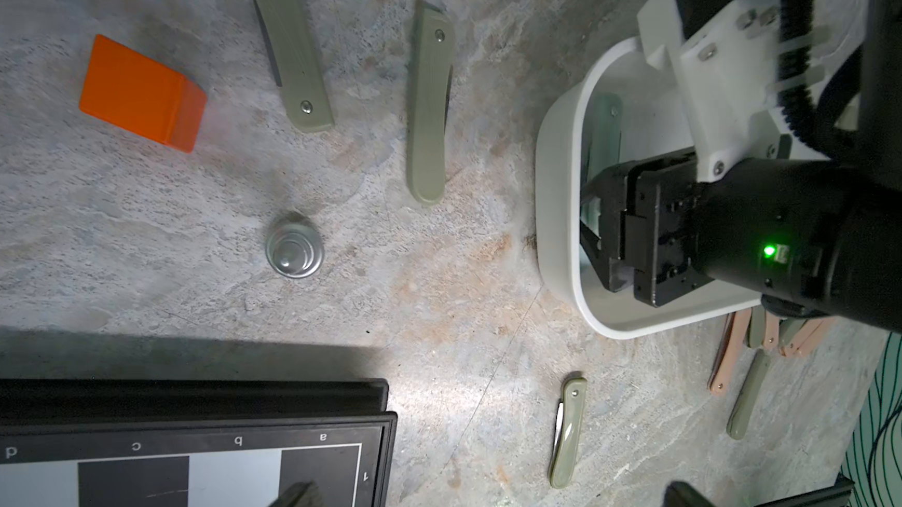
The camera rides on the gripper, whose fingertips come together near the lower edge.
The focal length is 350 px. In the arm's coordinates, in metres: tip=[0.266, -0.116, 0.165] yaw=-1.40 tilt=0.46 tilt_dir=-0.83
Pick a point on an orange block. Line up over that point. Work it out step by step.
Orange block: pixel (135, 92)
Where the gripper would land: (398, 330)
Offset right in the picture ~ -0.103 m
Offset up in the picture ~ 0.117 m
Picture right, in the arm's axes = (cos(yaw), sin(yaw)) = (cos(-1.40), sin(-1.40)) = (0.170, -0.985)
Picture up, in the arm's axes = (-sin(yaw), cos(yaw)) = (0.985, 0.170)
Move = offset right * picture right + offset up * picture up = -0.103 * (0.170, -0.985) + 0.117 * (0.985, 0.170) = (0.098, 0.121) m
Goal = tip + move = (0.266, -0.116) + (0.098, 0.121) = (0.364, 0.005) m
Length of the move = sqrt(0.098**2 + 0.121**2) = 0.156 m
Lined up before the move (within 0.02 m)? 0.156 >= 0.02, so no
